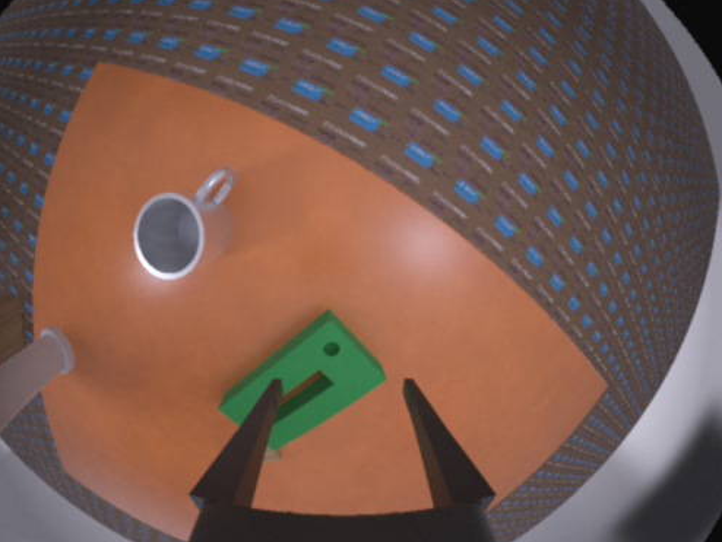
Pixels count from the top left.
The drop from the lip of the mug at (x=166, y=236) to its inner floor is 0.079 m.
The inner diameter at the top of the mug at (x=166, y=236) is 0.066 m.
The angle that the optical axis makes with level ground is 75°.
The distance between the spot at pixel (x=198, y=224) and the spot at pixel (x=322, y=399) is 0.234 m.
